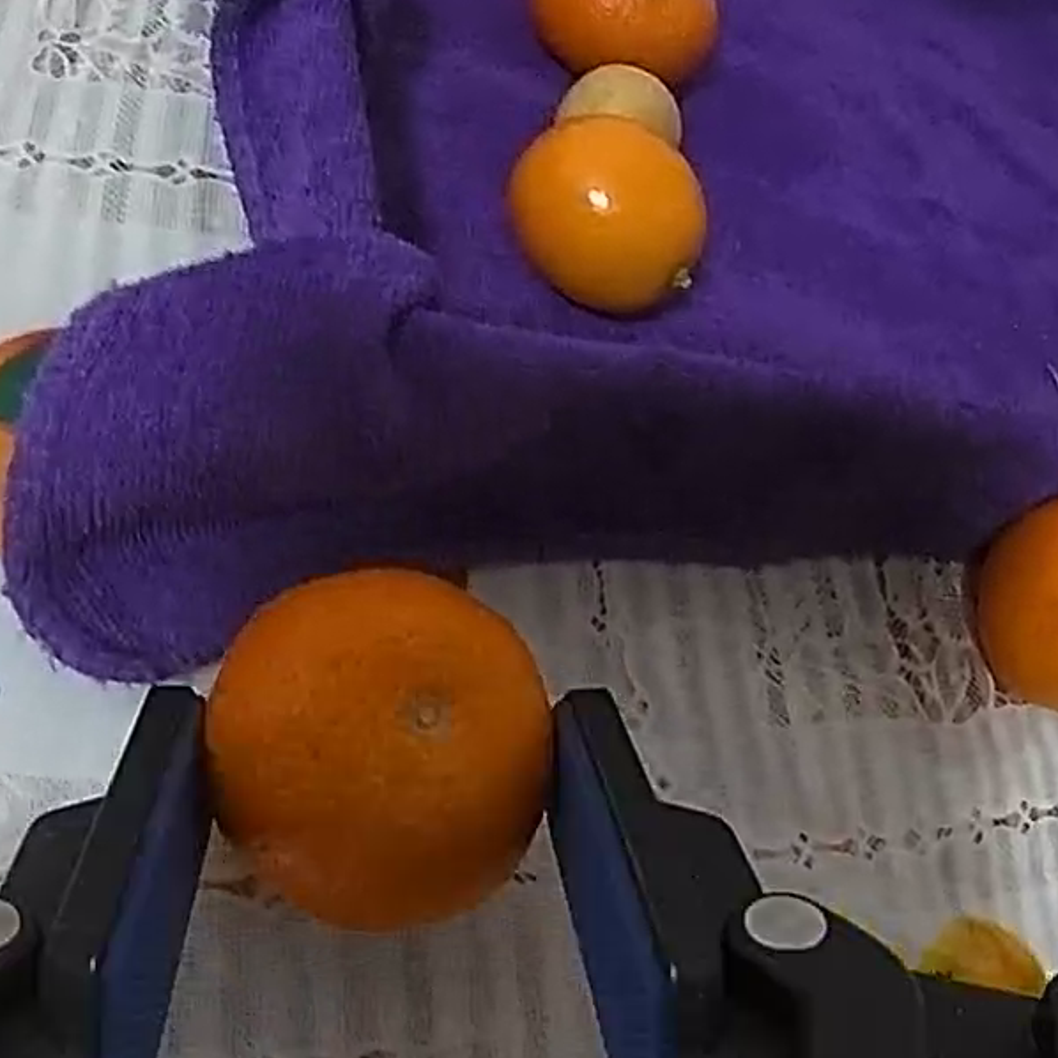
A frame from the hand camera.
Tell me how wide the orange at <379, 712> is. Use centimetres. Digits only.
3.6
